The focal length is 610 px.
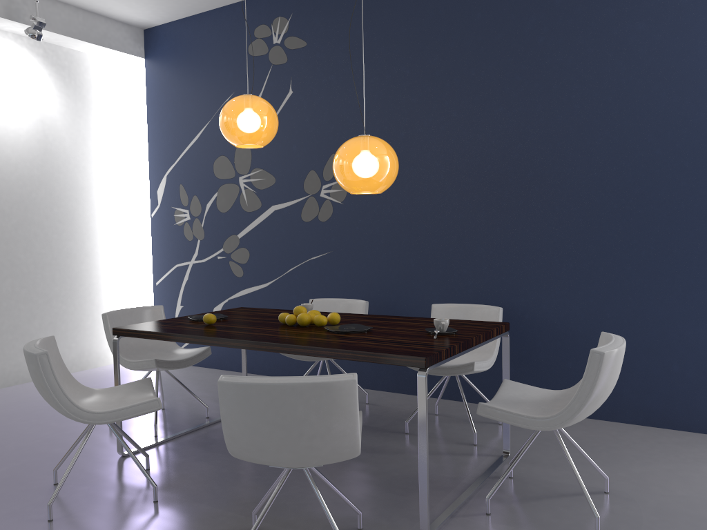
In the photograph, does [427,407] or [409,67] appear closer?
[427,407]

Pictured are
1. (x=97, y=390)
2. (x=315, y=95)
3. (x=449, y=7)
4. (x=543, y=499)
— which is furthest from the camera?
(x=315, y=95)

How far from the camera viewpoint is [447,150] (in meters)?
4.68

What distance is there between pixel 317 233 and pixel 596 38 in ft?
8.63

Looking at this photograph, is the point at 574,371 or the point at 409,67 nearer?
the point at 574,371

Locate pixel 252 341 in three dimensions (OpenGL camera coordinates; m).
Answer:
(-0.51, -0.38, -3.06)

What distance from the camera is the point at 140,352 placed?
4.37 metres

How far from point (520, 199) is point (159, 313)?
2.81 meters

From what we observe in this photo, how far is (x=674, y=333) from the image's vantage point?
155 inches

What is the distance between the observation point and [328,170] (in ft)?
17.3

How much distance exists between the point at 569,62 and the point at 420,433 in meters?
2.89

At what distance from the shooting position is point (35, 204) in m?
5.74

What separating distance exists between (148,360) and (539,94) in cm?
323

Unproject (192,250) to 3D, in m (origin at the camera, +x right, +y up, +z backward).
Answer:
(-1.63, 0.14, -6.19)

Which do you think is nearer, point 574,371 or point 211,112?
point 574,371

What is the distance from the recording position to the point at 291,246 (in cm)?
552

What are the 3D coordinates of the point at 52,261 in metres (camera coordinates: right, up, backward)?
(-2.89, 0.03, -5.89)

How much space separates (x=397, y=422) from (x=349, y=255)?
1551 mm

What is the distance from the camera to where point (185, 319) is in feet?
13.0

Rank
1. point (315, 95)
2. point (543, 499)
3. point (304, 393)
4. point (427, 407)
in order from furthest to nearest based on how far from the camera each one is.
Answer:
1. point (315, 95)
2. point (543, 499)
3. point (427, 407)
4. point (304, 393)

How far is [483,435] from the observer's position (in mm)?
3938

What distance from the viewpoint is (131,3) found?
5698 mm

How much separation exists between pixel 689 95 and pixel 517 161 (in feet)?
3.71
